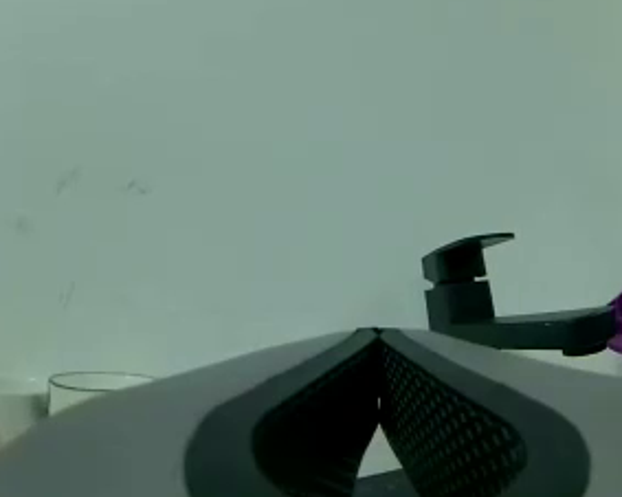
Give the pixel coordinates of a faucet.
(471,275)
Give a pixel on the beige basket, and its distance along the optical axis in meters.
not visible
